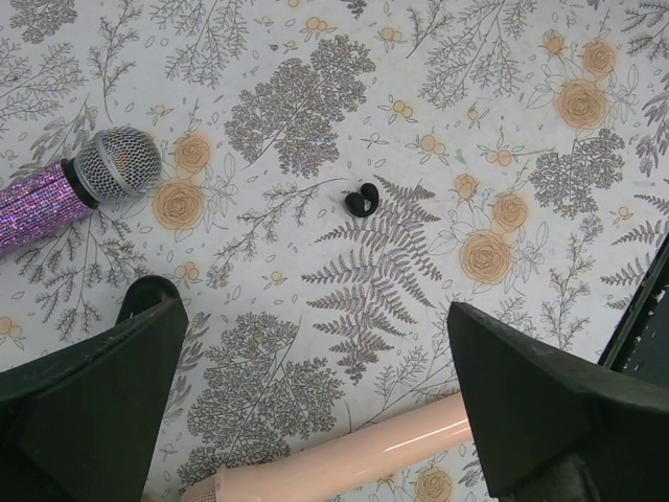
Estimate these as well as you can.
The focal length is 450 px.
### Between the spot at pixel (x=579, y=135) and the peach microphone at (x=367, y=450), which is at greater depth?
the spot at pixel (x=579, y=135)

### whats closer to the camera the spot at pixel (x=466, y=276) or the spot at pixel (x=40, y=189)
the spot at pixel (x=40, y=189)

### How much distance separates the camera from the spot at pixel (x=639, y=100) in inches?
14.4 inches

### How far does the spot at pixel (x=214, y=181) lie from the point of view of this shot in inches?
13.5 inches

### Camera-to-spot at pixel (x=607, y=215) range in inches?
13.9 inches

### What's the distance from my viewpoint to the spot at pixel (x=112, y=45) in inches?
13.7 inches

